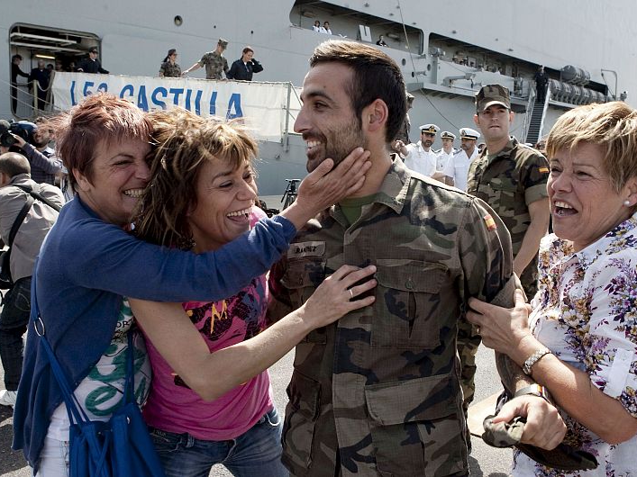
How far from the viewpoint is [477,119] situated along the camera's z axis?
4.54 m

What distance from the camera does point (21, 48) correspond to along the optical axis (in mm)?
14112

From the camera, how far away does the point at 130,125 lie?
1818mm

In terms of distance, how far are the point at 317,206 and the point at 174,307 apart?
527 millimetres

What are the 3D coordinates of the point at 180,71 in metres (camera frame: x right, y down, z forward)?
(-3.22, -3.90, 13.56)

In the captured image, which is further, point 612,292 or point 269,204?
point 269,204

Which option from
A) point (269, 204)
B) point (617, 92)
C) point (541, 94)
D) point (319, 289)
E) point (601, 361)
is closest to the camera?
point (601, 361)

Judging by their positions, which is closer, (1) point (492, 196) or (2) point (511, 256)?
(2) point (511, 256)

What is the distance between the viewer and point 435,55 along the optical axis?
21985 millimetres

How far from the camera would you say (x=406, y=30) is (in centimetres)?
2172

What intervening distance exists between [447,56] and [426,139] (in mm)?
15035

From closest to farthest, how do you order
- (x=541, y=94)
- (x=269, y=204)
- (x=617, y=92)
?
(x=269, y=204)
(x=541, y=94)
(x=617, y=92)

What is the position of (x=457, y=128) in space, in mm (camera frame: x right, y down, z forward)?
(5517, -4387, 22802)

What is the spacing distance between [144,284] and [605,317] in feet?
4.11

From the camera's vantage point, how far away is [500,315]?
1.75 metres

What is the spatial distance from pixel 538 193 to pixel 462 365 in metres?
1.42

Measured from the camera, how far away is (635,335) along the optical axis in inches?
57.3

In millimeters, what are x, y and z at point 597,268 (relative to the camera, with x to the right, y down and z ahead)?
(778, 84, 1589)

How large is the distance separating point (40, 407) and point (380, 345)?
3.45ft

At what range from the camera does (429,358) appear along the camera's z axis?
1.82 meters

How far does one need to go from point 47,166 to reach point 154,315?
602cm

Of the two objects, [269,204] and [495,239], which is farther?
[269,204]

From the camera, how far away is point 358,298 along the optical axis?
1807 millimetres
